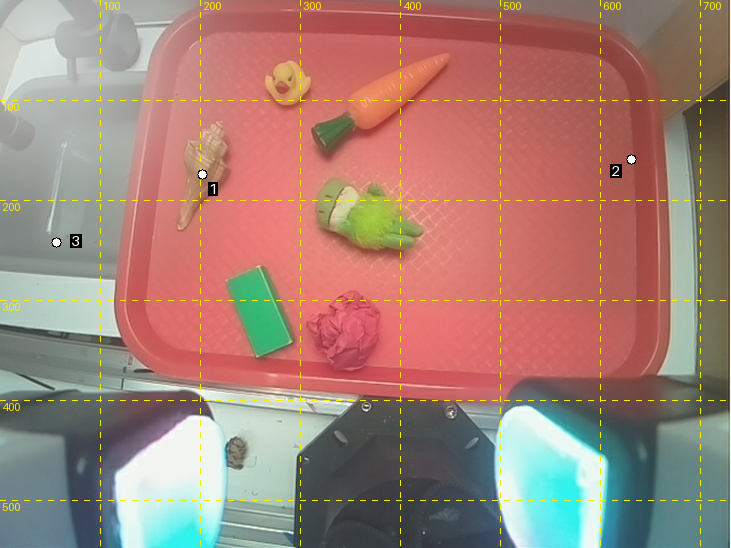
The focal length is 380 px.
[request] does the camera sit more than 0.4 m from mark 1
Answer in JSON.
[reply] {"value": false}
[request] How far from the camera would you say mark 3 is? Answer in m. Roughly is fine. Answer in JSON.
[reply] {"value_m": 0.31}
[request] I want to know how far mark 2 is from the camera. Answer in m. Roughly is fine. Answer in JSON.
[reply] {"value_m": 0.29}
